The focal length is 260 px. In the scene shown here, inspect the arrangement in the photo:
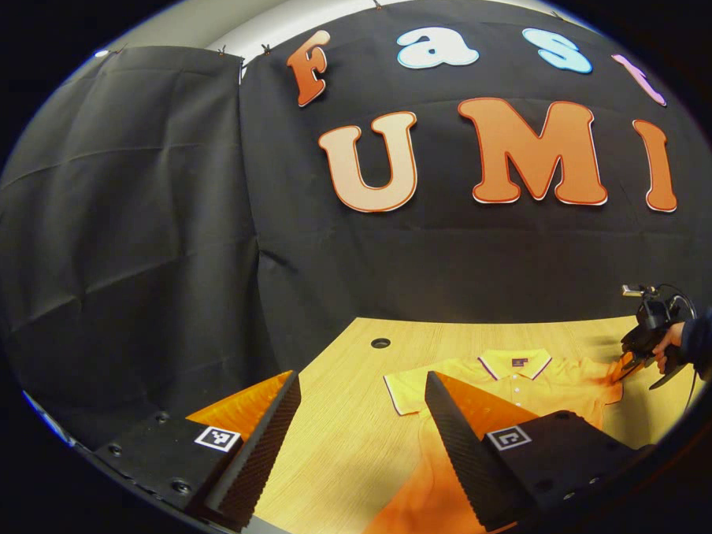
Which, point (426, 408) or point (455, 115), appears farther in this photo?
point (455, 115)

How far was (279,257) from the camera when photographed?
0.791m

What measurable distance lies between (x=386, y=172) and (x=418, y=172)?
0.085 metres

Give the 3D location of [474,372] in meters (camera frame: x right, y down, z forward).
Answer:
(0.243, 0.248, 0.436)

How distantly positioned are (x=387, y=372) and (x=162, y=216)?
0.739 meters

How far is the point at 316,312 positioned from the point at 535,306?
0.673 m

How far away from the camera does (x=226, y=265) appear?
2.328ft

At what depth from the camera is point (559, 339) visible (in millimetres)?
446

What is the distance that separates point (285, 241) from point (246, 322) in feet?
1.073

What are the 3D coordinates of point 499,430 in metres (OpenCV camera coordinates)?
(0.057, 0.075, 0.068)

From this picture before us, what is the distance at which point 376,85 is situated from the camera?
52.9cm

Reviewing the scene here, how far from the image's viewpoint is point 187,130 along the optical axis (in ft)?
1.819

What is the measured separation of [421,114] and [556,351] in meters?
0.725

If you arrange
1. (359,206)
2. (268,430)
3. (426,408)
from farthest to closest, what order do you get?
(359,206) → (426,408) → (268,430)

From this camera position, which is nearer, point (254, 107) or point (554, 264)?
point (554, 264)

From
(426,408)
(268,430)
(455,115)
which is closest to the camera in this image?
(268,430)

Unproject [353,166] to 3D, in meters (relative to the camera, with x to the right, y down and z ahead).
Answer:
(-0.009, -0.312, 0.641)

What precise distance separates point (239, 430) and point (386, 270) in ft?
2.166

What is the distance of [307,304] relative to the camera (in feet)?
2.617

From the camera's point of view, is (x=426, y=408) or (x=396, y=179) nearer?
(x=426, y=408)

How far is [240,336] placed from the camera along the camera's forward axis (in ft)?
2.383

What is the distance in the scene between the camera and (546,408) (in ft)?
0.869

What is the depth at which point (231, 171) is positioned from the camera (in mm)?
715
